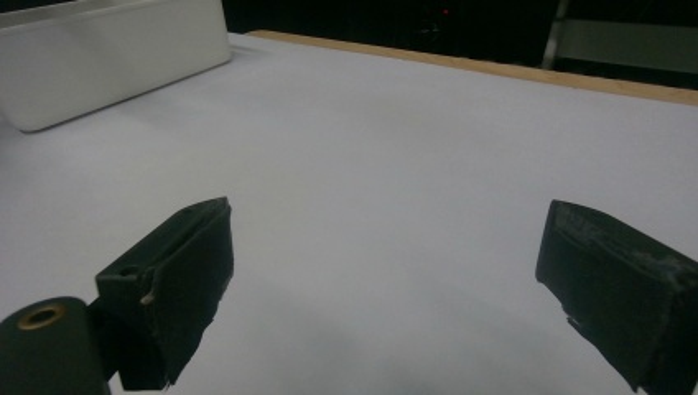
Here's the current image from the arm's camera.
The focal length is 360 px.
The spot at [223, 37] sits 47.8 cm from the camera.
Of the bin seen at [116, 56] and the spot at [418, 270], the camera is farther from the bin seen at [116, 56].
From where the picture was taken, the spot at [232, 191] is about 26.4 cm away.
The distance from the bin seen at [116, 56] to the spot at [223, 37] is 13.9 cm.
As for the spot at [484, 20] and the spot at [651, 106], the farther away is the spot at [484, 20].
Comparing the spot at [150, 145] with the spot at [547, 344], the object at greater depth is the spot at [150, 145].
